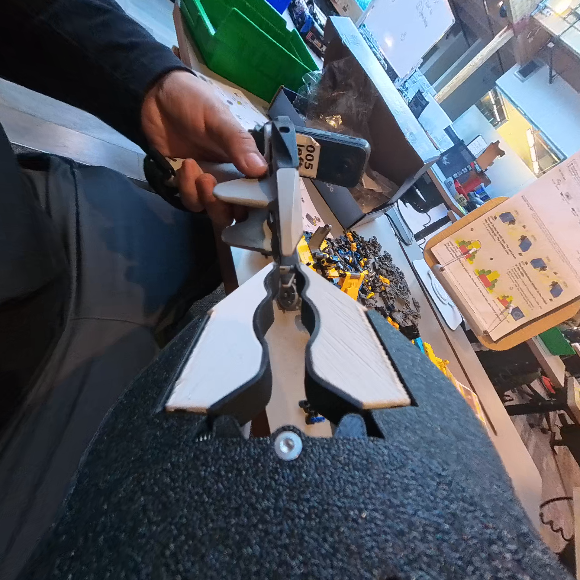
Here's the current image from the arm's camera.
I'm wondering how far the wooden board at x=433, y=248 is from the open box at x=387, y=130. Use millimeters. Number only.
298
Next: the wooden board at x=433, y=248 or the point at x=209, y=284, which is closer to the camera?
point at x=209, y=284
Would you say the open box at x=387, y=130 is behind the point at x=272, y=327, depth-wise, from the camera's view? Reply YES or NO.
YES
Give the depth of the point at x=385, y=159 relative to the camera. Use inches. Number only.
21.5
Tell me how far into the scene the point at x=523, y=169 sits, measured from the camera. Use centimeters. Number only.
452.9
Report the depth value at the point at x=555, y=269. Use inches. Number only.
22.6
